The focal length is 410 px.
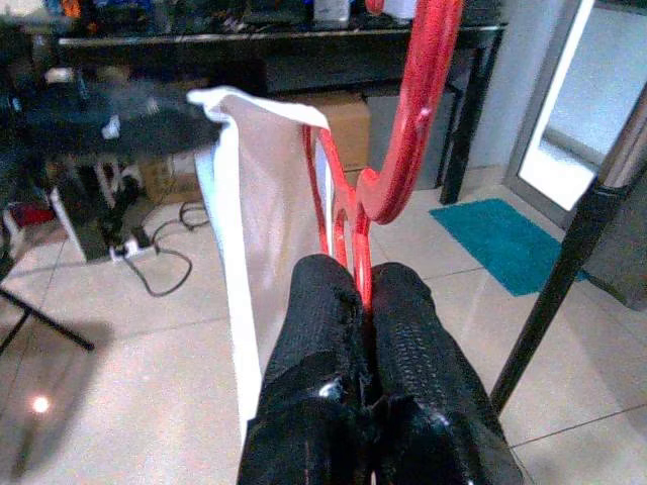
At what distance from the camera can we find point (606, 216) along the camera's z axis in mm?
373

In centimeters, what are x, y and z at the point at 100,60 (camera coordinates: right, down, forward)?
(-55.5, -44.3, 101.3)

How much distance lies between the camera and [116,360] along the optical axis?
1017 mm

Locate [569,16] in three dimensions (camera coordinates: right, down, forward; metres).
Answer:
(0.760, -0.684, 1.258)

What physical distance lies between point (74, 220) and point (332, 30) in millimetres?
941

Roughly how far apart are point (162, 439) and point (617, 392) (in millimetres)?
1034

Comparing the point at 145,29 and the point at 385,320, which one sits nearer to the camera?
the point at 385,320

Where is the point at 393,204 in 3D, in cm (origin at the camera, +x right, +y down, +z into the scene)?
(1.4, -0.7, 8.4)

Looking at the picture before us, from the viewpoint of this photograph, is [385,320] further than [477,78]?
No

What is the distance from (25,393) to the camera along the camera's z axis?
0.965 m

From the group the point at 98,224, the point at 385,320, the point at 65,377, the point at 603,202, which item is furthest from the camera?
the point at 98,224

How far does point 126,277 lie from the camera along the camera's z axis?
1.236 metres

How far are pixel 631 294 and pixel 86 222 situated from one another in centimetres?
156.8

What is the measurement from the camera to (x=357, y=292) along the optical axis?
0.077m

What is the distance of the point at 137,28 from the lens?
41.37 inches

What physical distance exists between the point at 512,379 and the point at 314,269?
0.556 metres

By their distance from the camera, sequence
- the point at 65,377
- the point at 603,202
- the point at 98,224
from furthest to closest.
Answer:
1. the point at 98,224
2. the point at 65,377
3. the point at 603,202

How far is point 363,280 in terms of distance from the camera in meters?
0.082

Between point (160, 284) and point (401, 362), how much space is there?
49.36 inches

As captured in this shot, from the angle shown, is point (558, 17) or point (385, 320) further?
point (558, 17)

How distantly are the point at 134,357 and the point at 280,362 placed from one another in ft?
3.619

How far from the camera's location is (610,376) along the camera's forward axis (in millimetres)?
973

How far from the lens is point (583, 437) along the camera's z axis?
2.896 feet
